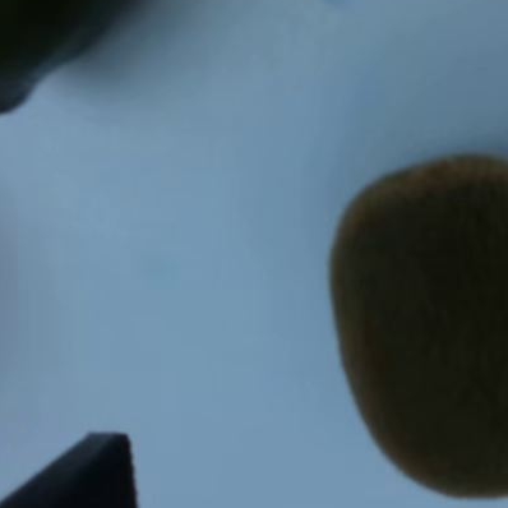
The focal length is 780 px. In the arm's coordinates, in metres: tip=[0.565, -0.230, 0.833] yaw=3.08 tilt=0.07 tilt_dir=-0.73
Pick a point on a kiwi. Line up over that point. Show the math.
Kiwi: pixel (462, 326)
Spot straight below the gripper: (386, 325)
Gap right in the image ≈ 0.016 m
Gap up in the image ≈ 0.002 m
Image right, in the arm's axes = (cos(yaw), sin(yaw)) = (cos(3.08), sin(3.08)) = (-0.998, 0.062)
Image up, in the arm's axes = (-sin(yaw), cos(yaw)) = (-0.062, -0.998)
Move = gap right × image right + gap up × image up = 0.016 × (-0.998, 0.062) + 0.002 × (-0.062, -0.998) = (-0.016, -0.001) m
New position = tip + move = (0.565, -0.230) + (-0.016, -0.001) = (0.549, -0.231) m
Distance to move = √((-0.016)² + (-0.001)²) = 0.016 m
Lined up before the move (within 0.02 m)? 0.016 < 0.02, so yes
